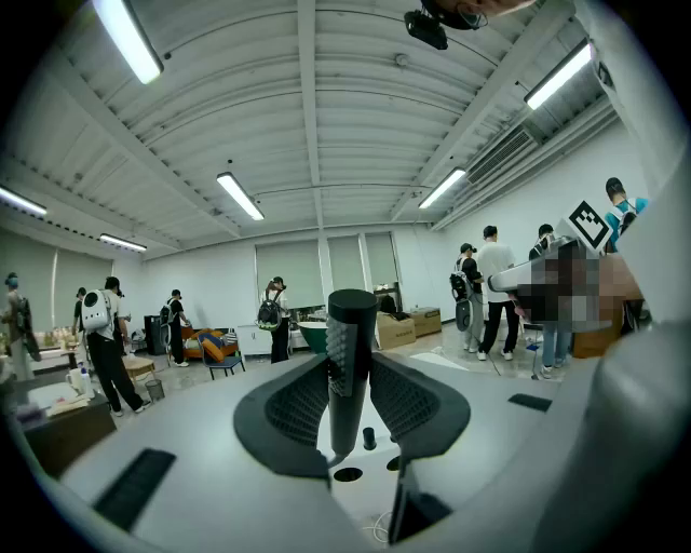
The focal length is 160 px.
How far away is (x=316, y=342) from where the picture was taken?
2642mm

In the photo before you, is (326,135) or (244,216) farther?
(244,216)

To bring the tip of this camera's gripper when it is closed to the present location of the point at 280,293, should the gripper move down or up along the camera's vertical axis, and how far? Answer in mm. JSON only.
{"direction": "down", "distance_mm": 200}

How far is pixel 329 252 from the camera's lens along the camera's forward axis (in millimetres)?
3644

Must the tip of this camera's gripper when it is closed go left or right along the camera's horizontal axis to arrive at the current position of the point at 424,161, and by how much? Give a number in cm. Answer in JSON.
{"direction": "right", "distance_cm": 113.4}

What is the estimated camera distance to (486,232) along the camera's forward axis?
5.322ft

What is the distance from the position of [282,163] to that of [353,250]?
7.698ft

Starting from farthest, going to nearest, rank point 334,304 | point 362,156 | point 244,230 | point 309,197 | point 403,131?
point 244,230 > point 309,197 > point 362,156 > point 403,131 > point 334,304

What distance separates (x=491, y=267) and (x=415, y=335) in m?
1.813

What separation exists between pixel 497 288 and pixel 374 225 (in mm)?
2857

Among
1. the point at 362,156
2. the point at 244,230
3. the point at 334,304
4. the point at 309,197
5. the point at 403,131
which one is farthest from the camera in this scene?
the point at 244,230

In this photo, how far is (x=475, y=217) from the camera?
9.262 feet

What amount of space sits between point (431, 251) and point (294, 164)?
3.549 m

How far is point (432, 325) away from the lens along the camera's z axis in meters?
3.028

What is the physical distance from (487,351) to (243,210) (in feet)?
14.012

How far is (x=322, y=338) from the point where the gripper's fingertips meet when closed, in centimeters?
274.3

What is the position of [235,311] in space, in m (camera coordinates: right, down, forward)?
(-2.385, 0.772, 3.123)

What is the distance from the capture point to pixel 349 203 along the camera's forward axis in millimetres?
2960

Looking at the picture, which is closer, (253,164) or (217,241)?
(253,164)

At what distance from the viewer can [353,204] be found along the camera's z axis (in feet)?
9.848

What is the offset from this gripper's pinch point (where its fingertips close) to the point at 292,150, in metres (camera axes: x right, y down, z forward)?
(-0.623, -1.493, 1.444)

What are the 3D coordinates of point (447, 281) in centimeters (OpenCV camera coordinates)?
(257.3, 13.3, 375.4)

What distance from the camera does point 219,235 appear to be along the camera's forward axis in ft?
9.969

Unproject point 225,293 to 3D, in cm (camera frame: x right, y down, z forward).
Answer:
(-266.1, 37.8, 312.3)

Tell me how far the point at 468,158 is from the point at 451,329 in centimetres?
320.2

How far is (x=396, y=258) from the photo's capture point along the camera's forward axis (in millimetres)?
3714

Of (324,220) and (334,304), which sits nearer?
(334,304)
